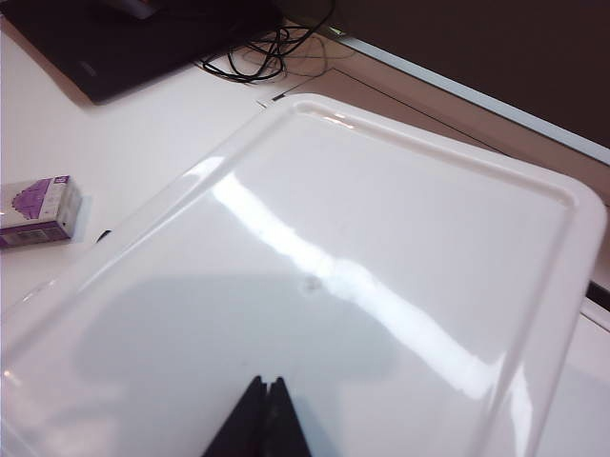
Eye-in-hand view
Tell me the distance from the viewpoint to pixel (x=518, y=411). Around 10.9 centimeters.
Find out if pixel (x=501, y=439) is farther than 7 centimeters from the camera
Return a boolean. true
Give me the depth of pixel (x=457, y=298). 13.1 centimeters from the camera.
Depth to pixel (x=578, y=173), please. 37.2 centimeters from the camera.
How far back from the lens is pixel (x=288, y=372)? Estimated at 11.7 centimeters.
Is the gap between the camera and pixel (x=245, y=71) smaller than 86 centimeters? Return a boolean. true
